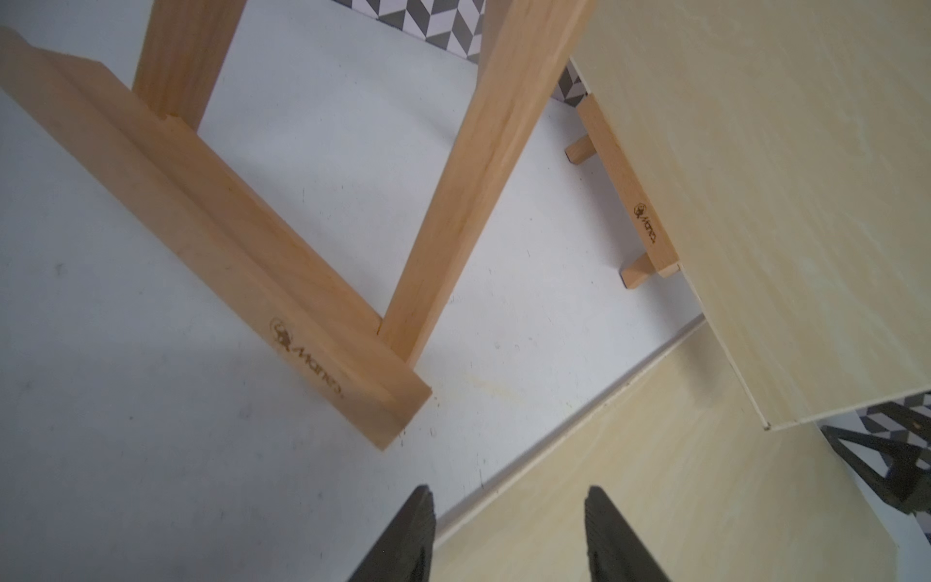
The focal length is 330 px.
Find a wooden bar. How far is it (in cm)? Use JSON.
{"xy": [541, 29], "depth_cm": 8.7}
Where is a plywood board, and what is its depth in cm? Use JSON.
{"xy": [767, 105], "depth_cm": 21.0}
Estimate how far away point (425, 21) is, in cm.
35.2
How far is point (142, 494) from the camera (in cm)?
12.3
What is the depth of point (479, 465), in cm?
18.8
